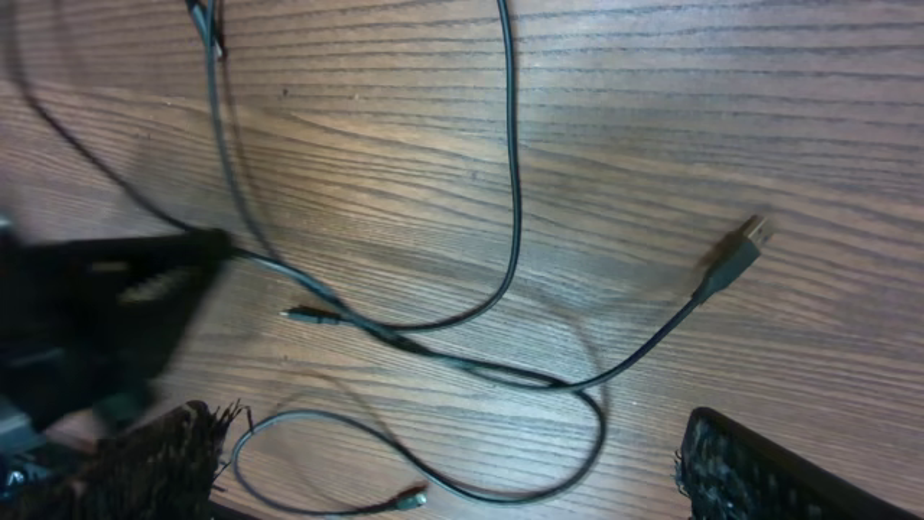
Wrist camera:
the small plug near 739,247 left-right relation to gripper - Right
remaining gripper advance to the small plug near 739,247 - 138 mm
